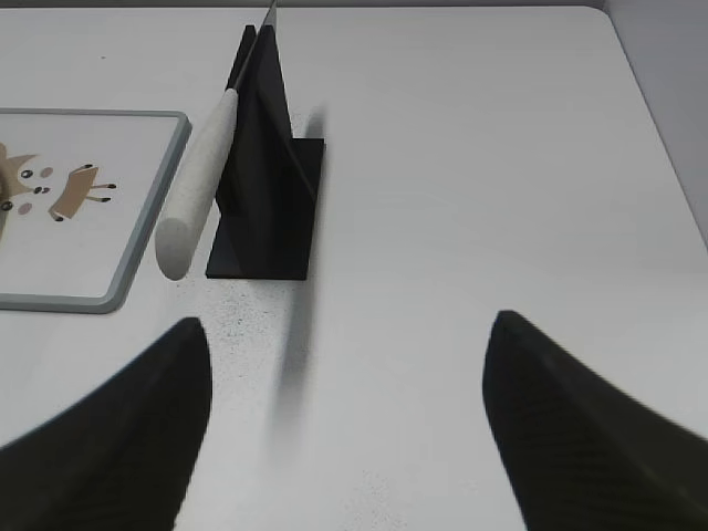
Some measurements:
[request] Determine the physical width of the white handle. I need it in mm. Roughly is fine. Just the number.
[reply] 20
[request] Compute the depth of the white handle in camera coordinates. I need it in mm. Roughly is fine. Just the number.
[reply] 266
